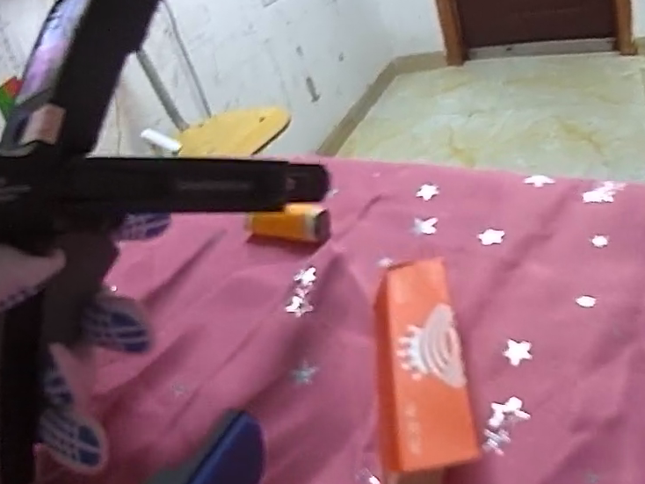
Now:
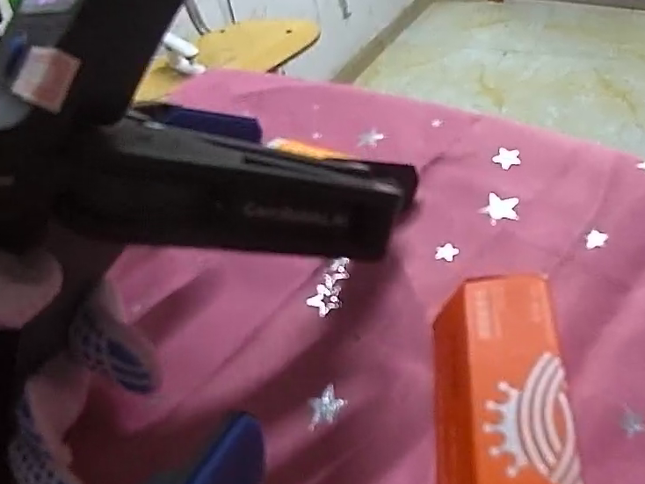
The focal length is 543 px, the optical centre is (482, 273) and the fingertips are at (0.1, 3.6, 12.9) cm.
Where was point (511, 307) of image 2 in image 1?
[418, 280]
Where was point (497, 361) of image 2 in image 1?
[409, 314]
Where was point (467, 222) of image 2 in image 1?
[398, 240]
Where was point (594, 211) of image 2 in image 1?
[492, 216]
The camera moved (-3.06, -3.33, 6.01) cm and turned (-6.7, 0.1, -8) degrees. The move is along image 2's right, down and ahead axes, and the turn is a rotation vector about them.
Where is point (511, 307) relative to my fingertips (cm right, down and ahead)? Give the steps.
In image 1: (418, 280)
Lens distortion: small
Without the rotation = (418, 280) rotated by (6.7, -0.1, 8) degrees = (421, 207)
Shift in y = 207 − 307 = -100 px
Pixels from centre = 207 − 273 = -66 px
Depth = (focal length × move down − pixels from centre × move ahead) / shift = (543 × (-3.33) − (-66) × 6.01) / (-100) = (-1808.19 − (-396.66)) / (-100) = -1411.53 / (-100) = 14.1 cm
Right of the camera = (x − centre x) × depth / focal length = (511 − 482) × 14.1 / 543 = 0.8 cm
Down from the camera = (y − centre y) × depth / focal length = (307 − 273) × 14.1 / 543 = 0.9 cm
From the fingertips = (right, down, depth) − fingertips = (0.8, 0.9, 14.1) − (0.1, 3.6, 12.9) = (0.7, -2.7, 1.2) cm
If I closed now, would that point be between the fingertips? no
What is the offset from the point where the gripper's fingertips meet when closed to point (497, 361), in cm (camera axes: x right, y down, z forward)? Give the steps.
In image 1: (409, 314)
Lens distortion: small
Without the rotation = (409, 314) rotated by (6.7, -0.1, 8) degrees = (408, 240)
Shift in y = 240 − 361 = -121 px
Pixels from centre = 240 − 273 = -33 px
Depth = (focal length × move down − pixels from centre × move ahead) / shift = (543 × (-3.33) − (-33) × 6.01) / (-121) = (-1808.19 − (-198.33)) / (-121) = -1609.86 / (-121) = 13.3 cm
Right of the camera = (x − centre x) × depth / focal length = (497 − 482) × 13.3 / 543 = 0.4 cm
Down from the camera = (y − centre y) × depth / focal length = (361 − 273) × 13.3 / 543 = 2.2 cm
From the fingertips = (right, down, depth) − fingertips = (0.4, 2.2, 13.3) − (0.1, 3.6, 12.9) = (0.3, -1.4, 0.4) cm
If I closed now, would that point be between the fingertips? maybe
